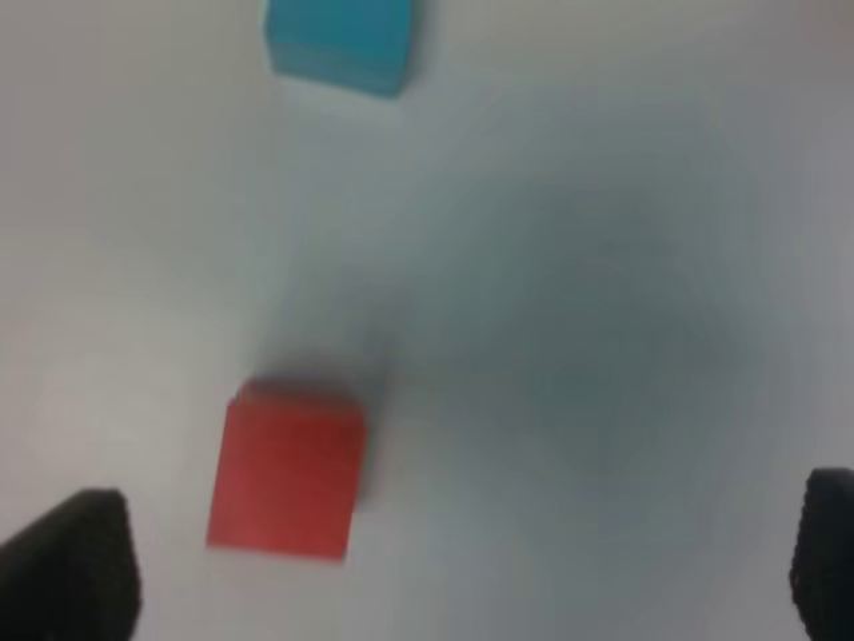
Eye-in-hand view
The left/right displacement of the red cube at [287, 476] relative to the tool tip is 4 cm to the left.
